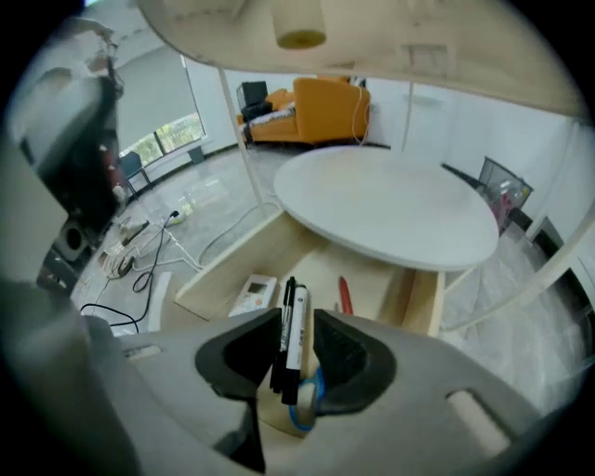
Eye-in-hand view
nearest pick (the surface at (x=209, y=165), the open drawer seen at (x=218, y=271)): the open drawer seen at (x=218, y=271)
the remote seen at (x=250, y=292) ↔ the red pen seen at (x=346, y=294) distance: 0.139 m
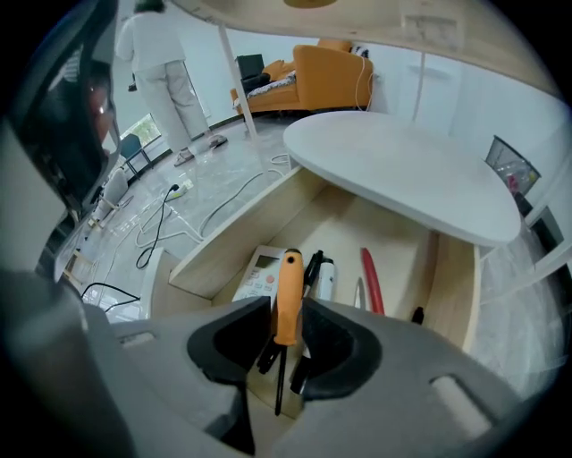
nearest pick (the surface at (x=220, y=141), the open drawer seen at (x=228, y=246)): the open drawer seen at (x=228, y=246)
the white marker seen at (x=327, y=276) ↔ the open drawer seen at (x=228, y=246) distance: 0.116 m
